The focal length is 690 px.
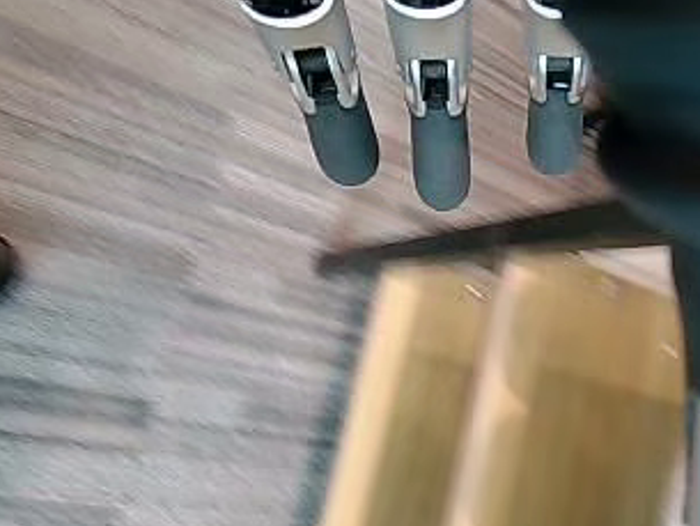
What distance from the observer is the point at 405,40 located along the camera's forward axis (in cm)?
11.8

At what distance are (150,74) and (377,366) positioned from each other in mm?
296

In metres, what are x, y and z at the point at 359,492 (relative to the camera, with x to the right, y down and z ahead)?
(0.008, 0.184, 0.553)

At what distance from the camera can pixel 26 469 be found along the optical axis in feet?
1.821

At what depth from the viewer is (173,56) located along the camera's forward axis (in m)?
0.610

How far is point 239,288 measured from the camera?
0.621 metres

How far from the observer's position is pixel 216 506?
0.603 meters

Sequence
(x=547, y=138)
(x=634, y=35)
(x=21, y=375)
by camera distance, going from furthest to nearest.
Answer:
(x=21, y=375), (x=547, y=138), (x=634, y=35)

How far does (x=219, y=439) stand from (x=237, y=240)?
169 millimetres

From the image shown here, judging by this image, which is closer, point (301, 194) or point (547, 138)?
point (547, 138)

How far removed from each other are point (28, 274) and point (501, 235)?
354 mm

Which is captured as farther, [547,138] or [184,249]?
[184,249]

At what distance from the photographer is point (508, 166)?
740 millimetres

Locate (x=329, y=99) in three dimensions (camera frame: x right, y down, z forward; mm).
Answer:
(-3, -31, 135)

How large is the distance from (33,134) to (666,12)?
22.66 inches

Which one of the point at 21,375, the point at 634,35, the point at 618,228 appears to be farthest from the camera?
the point at 21,375

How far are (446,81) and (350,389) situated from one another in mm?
561

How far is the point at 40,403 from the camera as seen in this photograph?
0.561 m

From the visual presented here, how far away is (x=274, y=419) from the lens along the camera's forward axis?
62.5 centimetres

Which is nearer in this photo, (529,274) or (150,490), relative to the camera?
(529,274)

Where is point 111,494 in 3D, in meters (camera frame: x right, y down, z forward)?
(-0.179, 0.180, 0.574)

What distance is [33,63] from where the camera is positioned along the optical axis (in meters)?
0.572

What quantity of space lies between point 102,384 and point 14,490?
3.56 inches
